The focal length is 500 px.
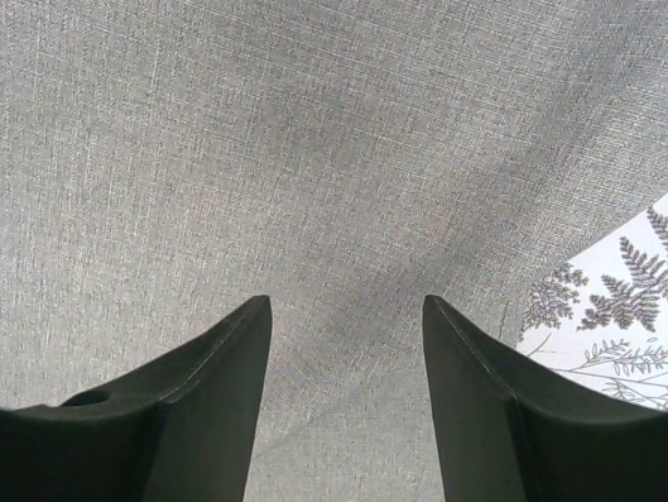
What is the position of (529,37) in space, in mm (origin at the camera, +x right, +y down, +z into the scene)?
(76, -83, 189)

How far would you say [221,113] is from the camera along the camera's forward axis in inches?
8.15

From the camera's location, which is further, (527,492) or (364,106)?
(364,106)

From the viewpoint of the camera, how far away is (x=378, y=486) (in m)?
0.312

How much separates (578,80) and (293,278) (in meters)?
0.152

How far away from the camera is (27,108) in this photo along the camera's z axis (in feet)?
0.687

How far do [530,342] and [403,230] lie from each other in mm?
95

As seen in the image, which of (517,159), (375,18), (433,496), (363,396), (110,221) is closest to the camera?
(375,18)

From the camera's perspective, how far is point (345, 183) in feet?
0.720

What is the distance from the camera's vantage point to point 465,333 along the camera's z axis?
0.109 m

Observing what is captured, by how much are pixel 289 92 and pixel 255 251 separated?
2.99 inches

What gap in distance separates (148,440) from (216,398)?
3.0 centimetres

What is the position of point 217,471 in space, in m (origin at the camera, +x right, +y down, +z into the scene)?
(-0.022, 0.041, 0.093)

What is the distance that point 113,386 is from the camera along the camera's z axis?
8.3 cm

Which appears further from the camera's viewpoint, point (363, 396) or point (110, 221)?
point (363, 396)

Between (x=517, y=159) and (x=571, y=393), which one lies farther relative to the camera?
(x=517, y=159)

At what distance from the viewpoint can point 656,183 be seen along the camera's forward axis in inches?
8.42

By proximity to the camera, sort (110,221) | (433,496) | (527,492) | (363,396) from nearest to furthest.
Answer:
1. (527,492)
2. (110,221)
3. (363,396)
4. (433,496)

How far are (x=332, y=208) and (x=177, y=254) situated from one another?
0.258 feet

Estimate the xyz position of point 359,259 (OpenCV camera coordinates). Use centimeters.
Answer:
(1.2, 0.4, 23.7)

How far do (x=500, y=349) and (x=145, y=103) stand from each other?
175 millimetres

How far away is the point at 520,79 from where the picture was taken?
196 mm

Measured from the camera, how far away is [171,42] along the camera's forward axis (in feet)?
0.639
